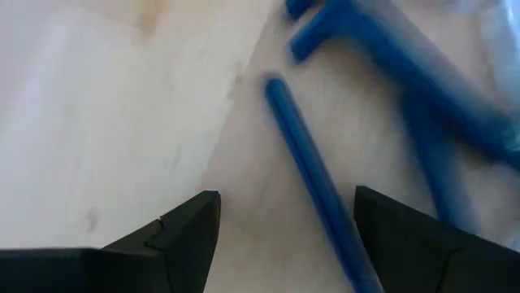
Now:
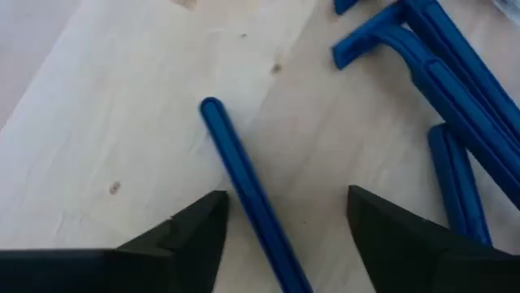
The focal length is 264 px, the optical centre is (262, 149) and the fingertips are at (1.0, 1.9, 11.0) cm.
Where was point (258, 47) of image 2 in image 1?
[218, 61]
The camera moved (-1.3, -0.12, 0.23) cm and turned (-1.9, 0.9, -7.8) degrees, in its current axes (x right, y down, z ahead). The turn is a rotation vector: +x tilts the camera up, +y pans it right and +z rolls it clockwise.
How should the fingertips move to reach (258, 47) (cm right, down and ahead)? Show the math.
Match in image 1: (218, 61)
Lens distortion: small
Without the rotation = (218, 61) rotated by (1.9, -0.9, 7.8) degrees = (226, 45)
Parallax in x = 226 - 258 = -32 px
Pixels from centre = 226 - 262 = -36 px
Depth = (focal length * move right - pixels from centre * move ahead) / parallax = (264 * (-1.3) - (-36) * 0.23) / (-32) = (-343.2 - (-8.28)) / (-32) = -334.92 / (-32) = 10.5 cm
Right of the camera = (x - centre x) * depth / focal length = (258 - 262) * 10.5 / 264 = -0.2 cm
Down from the camera = (y - centre y) * depth / focal length = (47 - 149) * 10.5 / 264 = -4.1 cm
Offset = (right, down, depth) - fingertips = (-0.2, -4.1, 10.5) - (1.0, 1.9, 11.0) = (-1.2, -6.0, -0.5) cm
Would closing now pinch that exact spot? no
